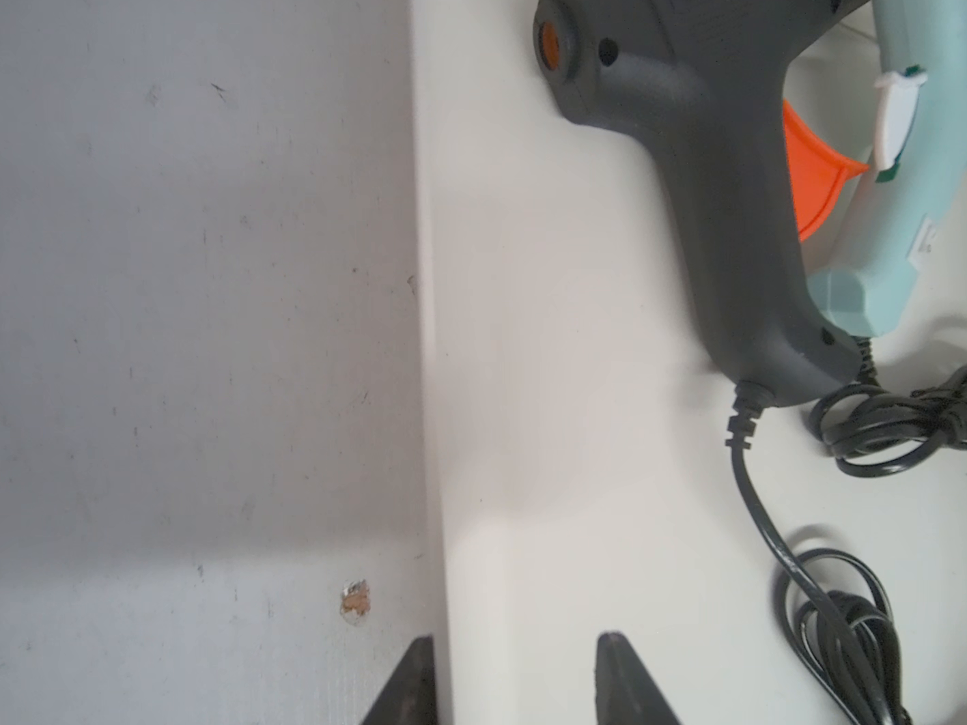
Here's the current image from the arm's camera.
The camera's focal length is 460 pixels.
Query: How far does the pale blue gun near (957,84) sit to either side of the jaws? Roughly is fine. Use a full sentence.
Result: Centering the tool tip on the pale blue gun near (957,84) calls for a sideways translation of 0.15 meters right.
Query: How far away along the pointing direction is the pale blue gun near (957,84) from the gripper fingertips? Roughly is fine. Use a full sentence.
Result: Ignoring sideways offset, the pale blue gun near (957,84) is ahead of the fingertips along the gripper's axis by 0.10 meters.
